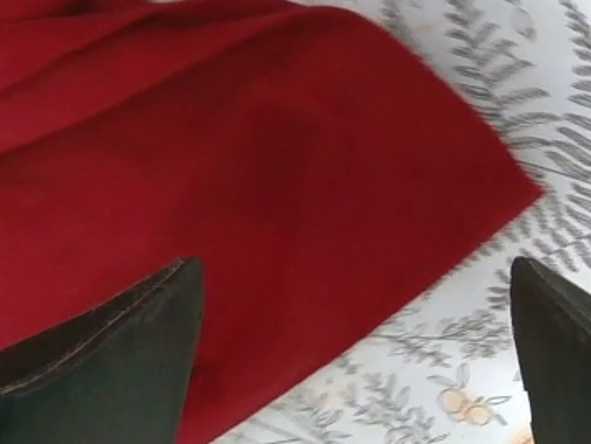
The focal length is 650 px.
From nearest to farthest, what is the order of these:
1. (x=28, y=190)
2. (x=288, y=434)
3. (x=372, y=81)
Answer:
(x=372, y=81)
(x=28, y=190)
(x=288, y=434)

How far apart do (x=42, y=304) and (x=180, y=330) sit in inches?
3.27

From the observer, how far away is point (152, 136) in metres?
0.19

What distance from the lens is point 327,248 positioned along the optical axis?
0.20 m

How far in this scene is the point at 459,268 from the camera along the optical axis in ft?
0.67

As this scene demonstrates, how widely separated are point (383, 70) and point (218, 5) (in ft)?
0.16

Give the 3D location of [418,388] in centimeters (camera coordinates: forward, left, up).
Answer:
(22.3, -4.2, -5.7)

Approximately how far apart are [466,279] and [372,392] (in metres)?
0.05

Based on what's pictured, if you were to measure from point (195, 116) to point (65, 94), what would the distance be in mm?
34

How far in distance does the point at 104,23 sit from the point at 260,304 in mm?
93

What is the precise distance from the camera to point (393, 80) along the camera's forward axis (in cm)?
17.8

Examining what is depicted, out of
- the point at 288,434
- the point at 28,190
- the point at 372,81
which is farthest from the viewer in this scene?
the point at 288,434

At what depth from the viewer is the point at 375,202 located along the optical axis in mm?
192

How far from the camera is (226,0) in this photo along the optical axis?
0.18m

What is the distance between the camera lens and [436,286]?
0.21 metres

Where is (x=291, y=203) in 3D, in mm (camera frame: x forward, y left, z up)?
(193, 1, 5)

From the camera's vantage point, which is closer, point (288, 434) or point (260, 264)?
point (260, 264)

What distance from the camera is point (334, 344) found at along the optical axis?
212mm

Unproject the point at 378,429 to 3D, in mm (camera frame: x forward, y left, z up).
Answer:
(233, -30, -74)

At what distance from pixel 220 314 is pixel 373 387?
0.202ft

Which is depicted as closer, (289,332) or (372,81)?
(372,81)

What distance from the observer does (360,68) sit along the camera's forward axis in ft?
0.58
